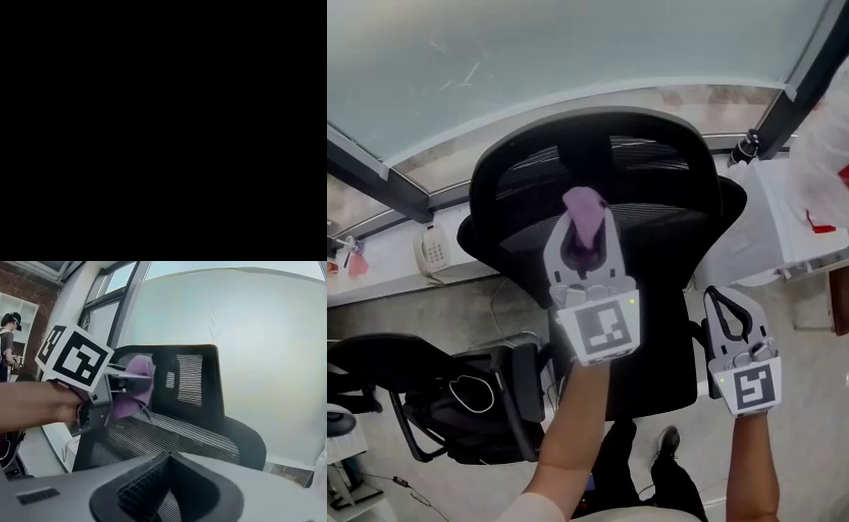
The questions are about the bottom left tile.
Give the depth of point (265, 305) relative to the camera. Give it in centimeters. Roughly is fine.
about 54 centimeters
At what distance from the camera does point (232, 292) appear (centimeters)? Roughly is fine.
about 63 centimeters
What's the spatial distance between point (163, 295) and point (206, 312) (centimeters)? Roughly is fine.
about 43 centimeters
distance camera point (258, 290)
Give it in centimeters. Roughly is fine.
about 55 centimeters
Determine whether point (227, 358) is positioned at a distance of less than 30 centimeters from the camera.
no
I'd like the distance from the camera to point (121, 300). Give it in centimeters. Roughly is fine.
about 99 centimeters
